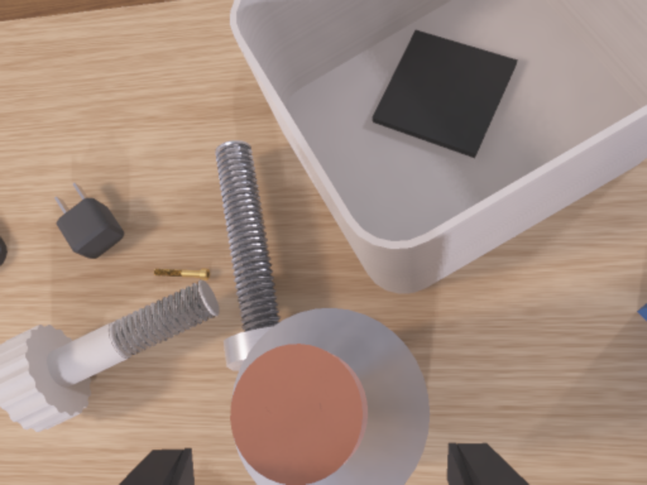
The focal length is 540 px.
Question: Vertical offset of the bin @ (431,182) w.r.t. gripper axis, gripper frame. Reply in plain English.
Answer: Nudge it 0.044 m up.

Question: What is the fingertip distance to the bolt @ (245,249)? Reply in plain English.
Answer: 0.150 m in a straight line.

Question: In the wrist camera image, what side-to-side and up-down translation aligns the tool tip with the tile @ (445,92)? Reply in plain English.
Answer: You'd go 0.068 m to the right and 0.090 m up.

Question: left or right of the jaws: the charger
Reply in plain English.
Answer: Looks like left.

Question: You're trying to reach the bin. Move left or right? Reply in plain English.
Answer: Right for the bin.

